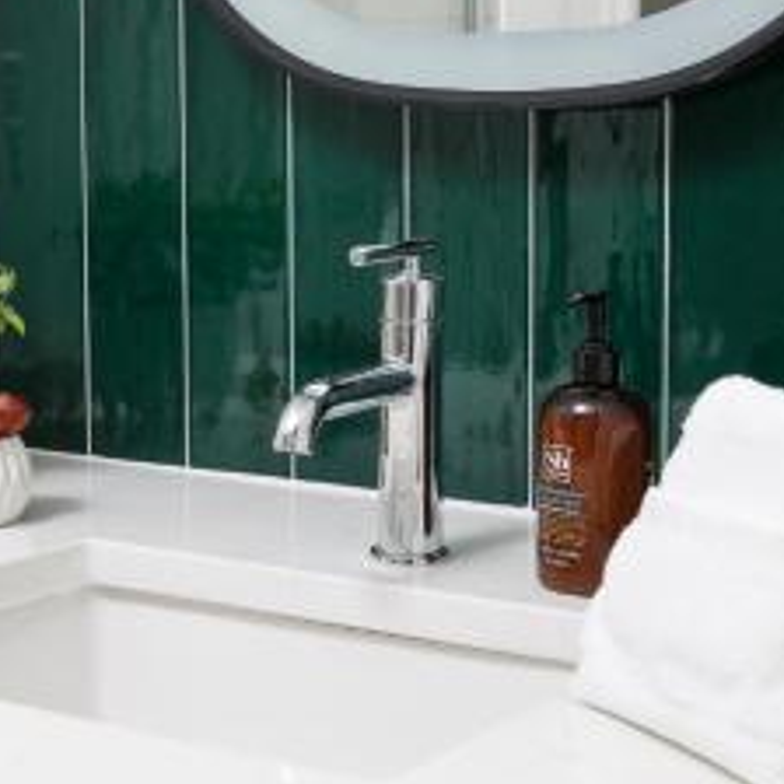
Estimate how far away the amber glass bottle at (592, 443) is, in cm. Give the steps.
Edge pixels: (592, 291), (592, 594)
Physical size ≈ 19.1 cm
Apparent size = 594 − 291 = 303 px
Focal length ≈ 2010 px
Distance from the camera = focal length × physical size / apparent size = 2010 × 19.1 / 303 = 126.7 cm
